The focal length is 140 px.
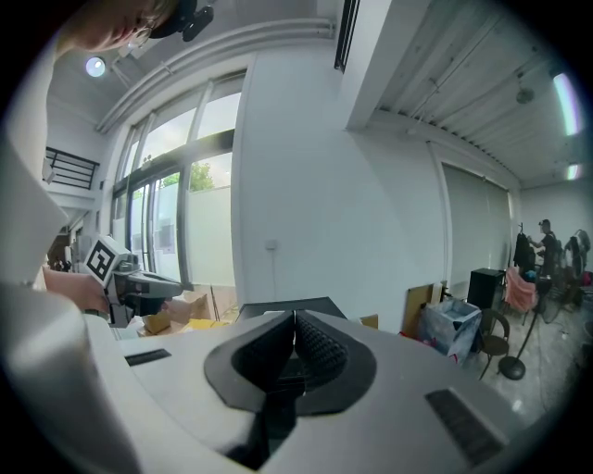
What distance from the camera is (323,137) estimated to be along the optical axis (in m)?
1.224

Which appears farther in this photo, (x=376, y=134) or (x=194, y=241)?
(x=194, y=241)

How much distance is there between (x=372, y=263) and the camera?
121.5cm

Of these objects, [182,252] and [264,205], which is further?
[182,252]

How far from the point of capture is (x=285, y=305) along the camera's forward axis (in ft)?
2.955

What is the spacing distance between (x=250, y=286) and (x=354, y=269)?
99.4 cm

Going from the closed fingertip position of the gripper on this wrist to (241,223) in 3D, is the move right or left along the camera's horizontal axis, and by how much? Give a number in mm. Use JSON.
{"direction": "left", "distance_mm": 516}

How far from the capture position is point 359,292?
48.10 inches

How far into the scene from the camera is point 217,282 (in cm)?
156.2

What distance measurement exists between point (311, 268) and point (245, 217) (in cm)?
78.3

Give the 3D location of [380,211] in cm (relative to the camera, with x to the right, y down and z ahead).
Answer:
(80.7, -26.2, 121.0)

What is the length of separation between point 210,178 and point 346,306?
2215 millimetres

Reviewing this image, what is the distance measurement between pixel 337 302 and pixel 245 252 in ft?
3.281

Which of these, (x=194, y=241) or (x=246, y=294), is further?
(x=194, y=241)

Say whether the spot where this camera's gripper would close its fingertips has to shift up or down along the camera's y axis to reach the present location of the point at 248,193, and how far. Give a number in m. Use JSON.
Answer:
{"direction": "up", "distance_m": 0.493}

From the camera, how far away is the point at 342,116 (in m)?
1.202

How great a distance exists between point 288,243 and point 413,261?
1314 mm

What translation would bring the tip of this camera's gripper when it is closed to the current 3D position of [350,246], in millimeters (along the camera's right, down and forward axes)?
(503, 21, 1116)

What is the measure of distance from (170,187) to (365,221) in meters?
2.633

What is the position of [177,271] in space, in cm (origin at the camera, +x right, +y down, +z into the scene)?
(-167.1, 46.5, 158.4)

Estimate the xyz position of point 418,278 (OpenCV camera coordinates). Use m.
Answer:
(1.322, 0.429, 1.196)

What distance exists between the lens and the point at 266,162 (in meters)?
1.255

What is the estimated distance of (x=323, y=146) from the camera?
4.021 ft

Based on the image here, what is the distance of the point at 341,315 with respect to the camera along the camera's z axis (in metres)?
0.692

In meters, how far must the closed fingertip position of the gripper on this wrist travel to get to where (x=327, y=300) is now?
0.917
